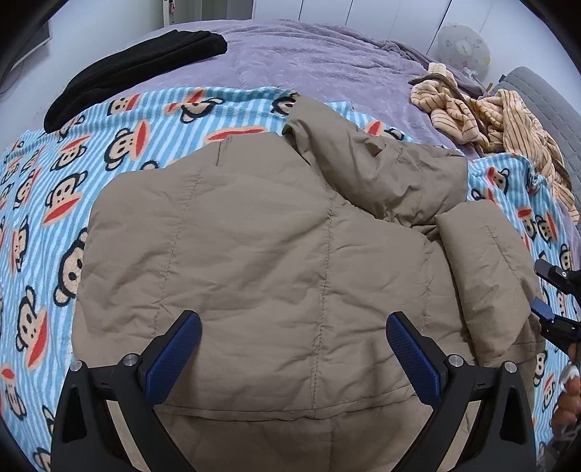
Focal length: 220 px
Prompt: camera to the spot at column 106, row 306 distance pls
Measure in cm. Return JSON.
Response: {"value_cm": 10.7}

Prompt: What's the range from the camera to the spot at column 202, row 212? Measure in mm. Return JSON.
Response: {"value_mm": 135}

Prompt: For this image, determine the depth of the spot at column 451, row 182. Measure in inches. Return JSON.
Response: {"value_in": 7.9}

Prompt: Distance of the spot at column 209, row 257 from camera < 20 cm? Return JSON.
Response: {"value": true}

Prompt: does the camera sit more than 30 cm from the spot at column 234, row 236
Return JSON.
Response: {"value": false}

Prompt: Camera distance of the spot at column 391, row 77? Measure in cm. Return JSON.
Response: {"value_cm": 49.9}

